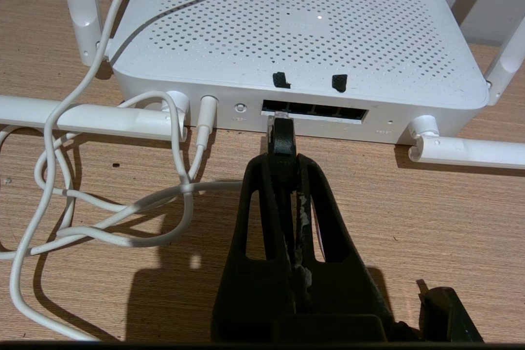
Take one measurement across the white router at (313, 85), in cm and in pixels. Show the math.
Real span ≈ 21.7 cm
Edges: (119, 85), (506, 85)
Span in pixels = 506 - 119 = 387 px
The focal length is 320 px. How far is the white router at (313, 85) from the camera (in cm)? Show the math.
Depth = focal length · real span / span in pixels = 320 · 21.7 / 387 = 17.9 cm
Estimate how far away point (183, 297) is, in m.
0.132
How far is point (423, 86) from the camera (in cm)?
16.4
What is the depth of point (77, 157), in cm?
16.4
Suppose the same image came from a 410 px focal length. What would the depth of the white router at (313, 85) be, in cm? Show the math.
Depth = focal length · real span / span in pixels = 410 · 21.7 / 387 = 23.0 cm
